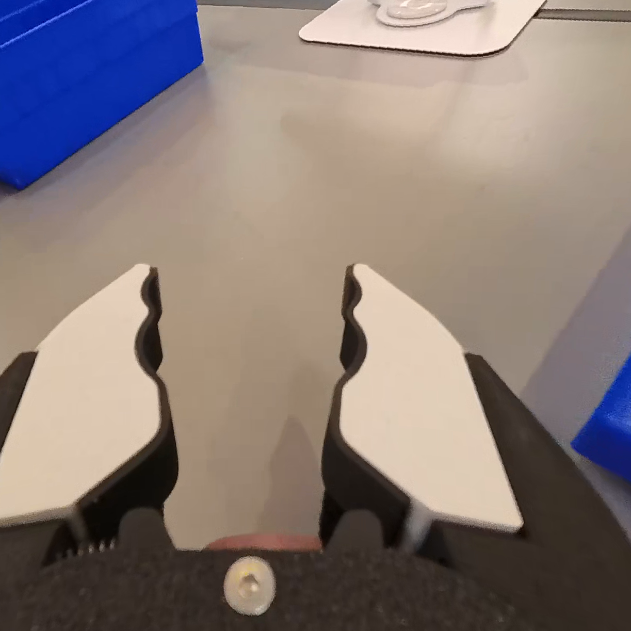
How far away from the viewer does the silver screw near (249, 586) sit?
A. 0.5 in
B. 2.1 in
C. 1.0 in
B.
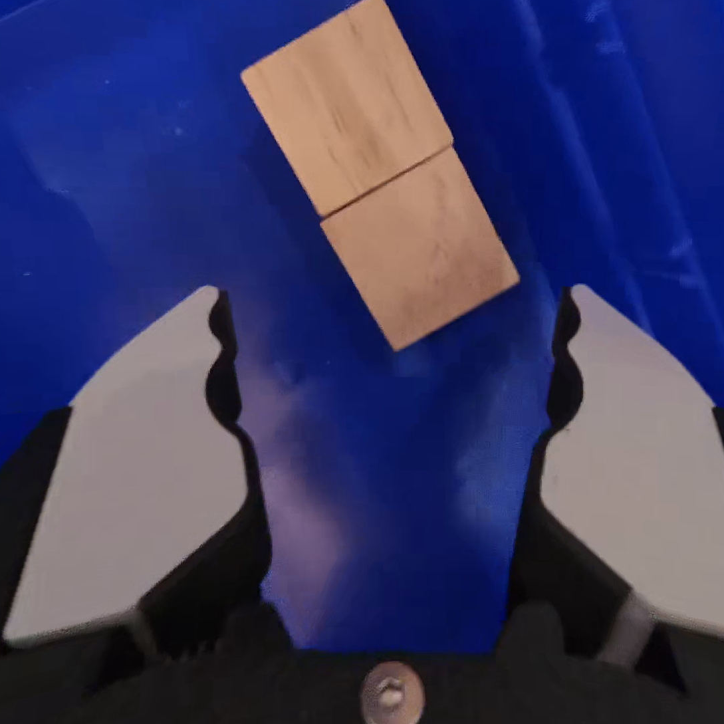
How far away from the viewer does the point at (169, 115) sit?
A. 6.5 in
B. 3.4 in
A.
